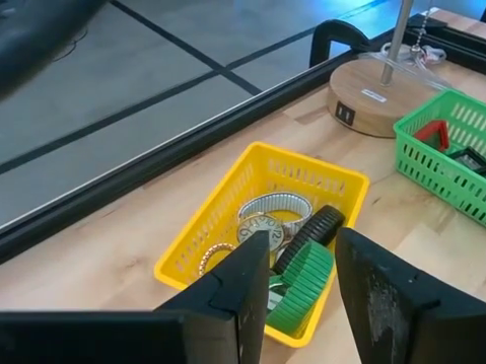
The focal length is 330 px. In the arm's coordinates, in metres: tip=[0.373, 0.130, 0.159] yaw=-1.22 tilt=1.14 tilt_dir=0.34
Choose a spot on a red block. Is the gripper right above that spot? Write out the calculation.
Red block: at (434, 131)
Spot straight below the gripper: below the image
Error right in the image ~ 0.166 m
Error up in the image ~ 0.233 m
Image right, in the arm's axes = (cos(yaw), sin(yaw)) = (cos(-1.22), sin(-1.22)) = (0.344, -0.939)
Image up, in the arm's axes = (-sin(yaw), cos(yaw)) = (0.939, 0.344)
Move = error right * image right + error up * image up = 0.166 * (0.344, -0.939) + 0.233 * (0.939, 0.344) = (0.276, -0.076) m
Target = tip + move = (0.373, 0.130) + (0.276, -0.076) = (0.649, 0.054) m
Distance to move = sqrt(0.276**2 + (-0.076)**2) = 0.286 m
Lined up (within 0.02 m)? 0.286 >= 0.02, so no
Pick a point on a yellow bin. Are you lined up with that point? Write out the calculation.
Yellow bin: at (215, 234)
Spot straight below the gripper: below the image
Error right in the image ~ -0.059 m
Error up in the image ~ 0.104 m
Image right, in the arm's axes = (cos(yaw), sin(yaw)) = (cos(-1.22), sin(-1.22)) = (0.344, -0.939)
Image up, in the arm's axes = (-sin(yaw), cos(yaw)) = (0.939, 0.344)
Move = error right * image right + error up * image up = -0.059 * (0.344, -0.939) + 0.104 * (0.939, 0.344) = (0.077, 0.091) m
Target = tip + move = (0.373, 0.130) + (0.077, 0.091) = (0.450, 0.221) m
Distance to move = sqrt(0.077**2 + 0.091**2) = 0.119 m
Lined up (within 0.02 m)? 0.119 >= 0.02, so no
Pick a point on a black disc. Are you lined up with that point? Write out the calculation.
Black disc: at (319, 226)
Spot straight below the gripper: below the image
Error right in the image ~ 0.026 m
Error up in the image ~ 0.099 m
Image right, in the arm's axes = (cos(yaw), sin(yaw)) = (cos(-1.22), sin(-1.22)) = (0.344, -0.939)
Image up, in the arm's axes = (-sin(yaw), cos(yaw)) = (0.939, 0.344)
Move = error right * image right + error up * image up = 0.026 * (0.344, -0.939) + 0.099 * (0.939, 0.344) = (0.102, 0.010) m
Target = tip + move = (0.373, 0.130) + (0.102, 0.010) = (0.475, 0.140) m
Distance to move = sqrt(0.102**2 + 0.010**2) = 0.102 m
Lined up (within 0.02 m)? 0.102 >= 0.02, so no
